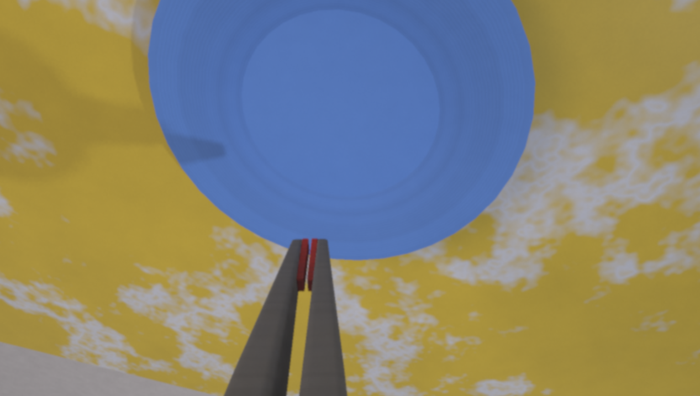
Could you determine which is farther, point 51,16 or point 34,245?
point 34,245

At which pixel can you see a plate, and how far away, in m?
(344, 112), 0.172 m

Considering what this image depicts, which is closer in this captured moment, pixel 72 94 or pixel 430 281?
pixel 72 94

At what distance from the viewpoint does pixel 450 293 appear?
0.246m

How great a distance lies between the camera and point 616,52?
147 mm

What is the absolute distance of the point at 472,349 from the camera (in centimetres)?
28.2

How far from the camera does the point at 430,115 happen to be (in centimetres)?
16.8

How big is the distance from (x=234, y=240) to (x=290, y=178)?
7.0 centimetres

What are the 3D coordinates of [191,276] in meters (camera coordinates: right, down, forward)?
(-0.113, 0.056, 0.269)

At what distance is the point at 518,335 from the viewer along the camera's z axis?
0.265 metres

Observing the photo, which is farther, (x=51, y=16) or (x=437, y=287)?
(x=437, y=287)

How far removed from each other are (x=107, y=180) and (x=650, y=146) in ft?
0.927

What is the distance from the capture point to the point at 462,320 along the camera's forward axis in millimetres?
262

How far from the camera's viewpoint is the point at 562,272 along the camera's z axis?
0.222 meters

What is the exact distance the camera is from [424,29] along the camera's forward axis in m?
0.143

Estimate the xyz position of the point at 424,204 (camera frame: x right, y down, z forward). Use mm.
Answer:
(38, 3, 190)

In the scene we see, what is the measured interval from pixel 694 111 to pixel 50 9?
0.911 feet
